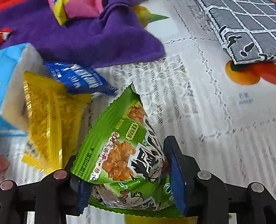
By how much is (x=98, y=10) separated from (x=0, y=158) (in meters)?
0.238

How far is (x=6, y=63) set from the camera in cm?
13.7

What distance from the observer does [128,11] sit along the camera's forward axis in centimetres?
20.1

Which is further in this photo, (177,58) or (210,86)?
(177,58)

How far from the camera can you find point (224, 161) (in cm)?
13.2

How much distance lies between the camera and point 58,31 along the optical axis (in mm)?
242

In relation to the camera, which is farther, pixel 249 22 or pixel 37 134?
pixel 249 22

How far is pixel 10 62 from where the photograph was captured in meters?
0.137

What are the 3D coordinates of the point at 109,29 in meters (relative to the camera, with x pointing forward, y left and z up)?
(0.176, 0.030, 0.086)

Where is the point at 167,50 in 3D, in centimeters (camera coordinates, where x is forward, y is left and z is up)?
(19.9, -3.4, 7.0)

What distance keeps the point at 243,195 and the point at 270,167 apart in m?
0.081

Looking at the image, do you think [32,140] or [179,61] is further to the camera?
[179,61]

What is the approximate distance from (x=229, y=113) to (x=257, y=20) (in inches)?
5.83

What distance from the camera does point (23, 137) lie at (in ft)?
0.530

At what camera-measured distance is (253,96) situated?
0.509 ft

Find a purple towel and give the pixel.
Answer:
(75, 30)

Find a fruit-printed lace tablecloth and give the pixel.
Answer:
(232, 105)

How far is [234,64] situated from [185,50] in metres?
0.058

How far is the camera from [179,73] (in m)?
0.181
